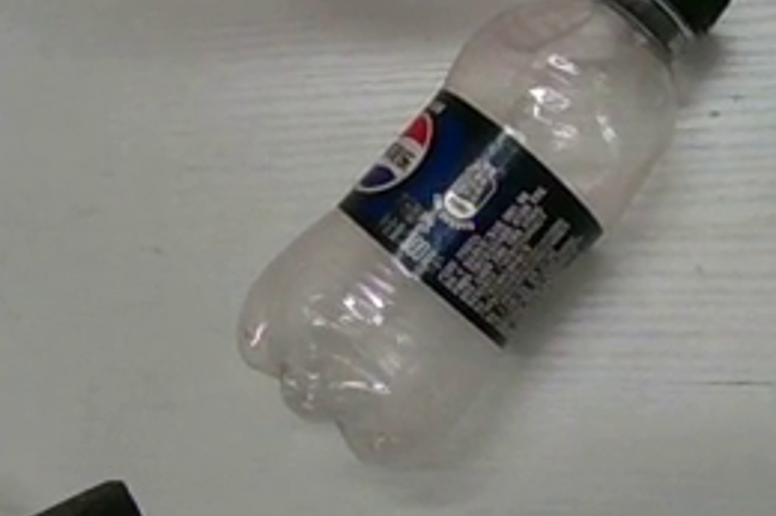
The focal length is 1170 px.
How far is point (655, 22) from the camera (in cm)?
30.0
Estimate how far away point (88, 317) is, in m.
0.353
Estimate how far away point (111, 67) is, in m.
0.354
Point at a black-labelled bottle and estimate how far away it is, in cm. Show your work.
Location: (377, 323)
Edges: (425, 115), (578, 252)
Size in the image = √((578 - 425)² + (252 - 115)²) = 205 px
Actual size ≈ 5.1 cm
Distance = focal length · actual size / size in the image = 1170 · 5.1 / 205 = 29.1 cm
